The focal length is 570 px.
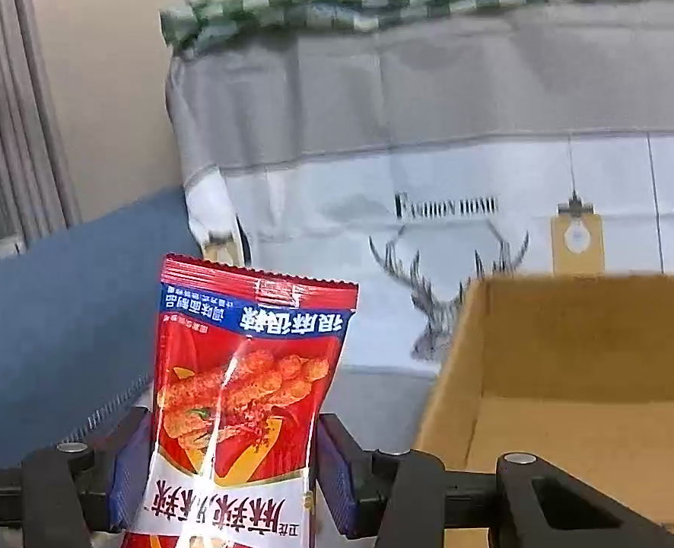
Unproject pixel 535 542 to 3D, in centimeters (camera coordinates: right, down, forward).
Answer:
(2.7, 3.4, 6.6)

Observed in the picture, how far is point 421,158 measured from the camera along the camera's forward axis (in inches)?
25.75

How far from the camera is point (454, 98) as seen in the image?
635 mm

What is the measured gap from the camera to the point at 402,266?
66.3 centimetres

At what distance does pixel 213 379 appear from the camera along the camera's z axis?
125mm

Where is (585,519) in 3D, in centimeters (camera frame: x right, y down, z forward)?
(4.0, 3.6, 7.5)

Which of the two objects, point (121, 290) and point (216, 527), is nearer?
point (216, 527)

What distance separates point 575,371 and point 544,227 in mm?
241

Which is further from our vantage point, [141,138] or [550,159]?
[141,138]

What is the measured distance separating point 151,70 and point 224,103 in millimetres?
329

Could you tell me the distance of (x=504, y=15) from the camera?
60.5 centimetres

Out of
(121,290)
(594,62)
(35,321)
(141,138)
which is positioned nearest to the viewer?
(35,321)

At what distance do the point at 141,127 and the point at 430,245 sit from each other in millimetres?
615

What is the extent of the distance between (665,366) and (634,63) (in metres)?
0.373

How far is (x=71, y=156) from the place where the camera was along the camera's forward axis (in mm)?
1042

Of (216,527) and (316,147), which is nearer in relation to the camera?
(216,527)

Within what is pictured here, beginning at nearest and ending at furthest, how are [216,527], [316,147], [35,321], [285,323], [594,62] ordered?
[216,527] < [285,323] < [35,321] < [594,62] < [316,147]

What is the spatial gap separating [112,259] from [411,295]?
0.332 meters

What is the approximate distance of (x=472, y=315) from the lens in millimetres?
355

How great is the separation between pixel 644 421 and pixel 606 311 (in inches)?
3.41

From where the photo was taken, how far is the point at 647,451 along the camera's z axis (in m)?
0.336

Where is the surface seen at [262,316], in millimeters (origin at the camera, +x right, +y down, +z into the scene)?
(-18, 10, 133)

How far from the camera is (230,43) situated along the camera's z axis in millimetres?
693
